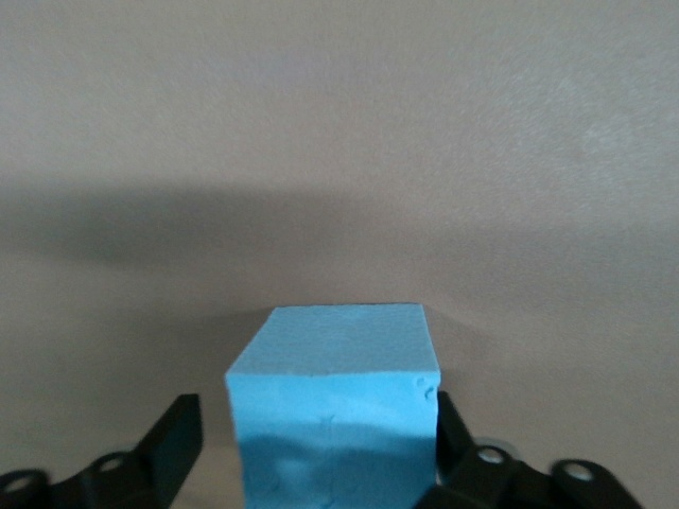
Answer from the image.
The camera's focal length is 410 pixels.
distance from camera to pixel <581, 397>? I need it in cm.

17 centimeters

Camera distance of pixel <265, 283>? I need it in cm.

17 centimeters

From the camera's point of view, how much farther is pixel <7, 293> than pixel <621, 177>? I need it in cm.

3 centimeters

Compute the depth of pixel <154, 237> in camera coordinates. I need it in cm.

17 centimeters

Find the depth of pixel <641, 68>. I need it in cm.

14 centimeters

